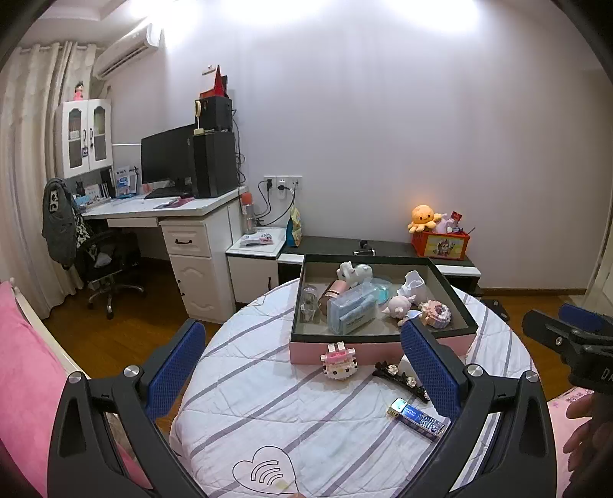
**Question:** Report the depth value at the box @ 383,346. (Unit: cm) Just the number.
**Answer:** 28.5

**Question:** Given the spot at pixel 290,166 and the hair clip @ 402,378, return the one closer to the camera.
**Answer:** hair clip @ 402,378

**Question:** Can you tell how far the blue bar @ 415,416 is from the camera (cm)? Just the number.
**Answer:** 20.4

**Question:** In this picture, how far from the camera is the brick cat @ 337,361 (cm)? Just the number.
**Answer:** 27.0

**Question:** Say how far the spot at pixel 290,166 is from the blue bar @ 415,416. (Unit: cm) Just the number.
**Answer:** 142.6

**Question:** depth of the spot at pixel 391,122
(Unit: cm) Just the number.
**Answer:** 118.0

